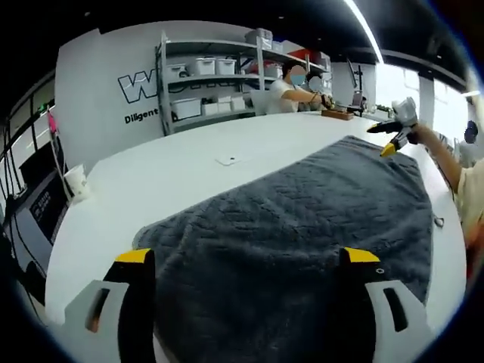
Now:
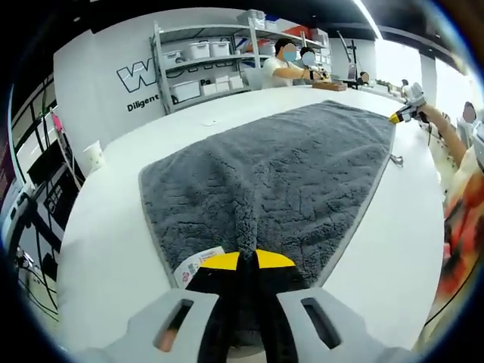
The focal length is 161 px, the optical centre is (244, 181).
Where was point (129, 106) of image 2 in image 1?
[127, 117]
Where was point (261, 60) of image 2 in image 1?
[266, 82]
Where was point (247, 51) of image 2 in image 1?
[252, 71]
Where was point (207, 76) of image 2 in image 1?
[209, 94]
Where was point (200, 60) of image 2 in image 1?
[204, 77]
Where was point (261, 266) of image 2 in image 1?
out of view
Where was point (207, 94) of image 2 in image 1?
[208, 114]
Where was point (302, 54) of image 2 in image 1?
[309, 79]
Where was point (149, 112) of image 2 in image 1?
[146, 127]
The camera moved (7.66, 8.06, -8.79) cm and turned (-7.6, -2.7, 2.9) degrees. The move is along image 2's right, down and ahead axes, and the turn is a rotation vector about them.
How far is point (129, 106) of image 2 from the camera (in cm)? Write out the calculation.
Same point in image 1: (127, 117)
Lens distortion: too large to triangulate
Depth ≈ 177.7 cm
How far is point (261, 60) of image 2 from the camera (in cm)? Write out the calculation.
Same point in image 1: (266, 82)
Lens distortion: too large to triangulate
Depth ≈ 243.8 cm
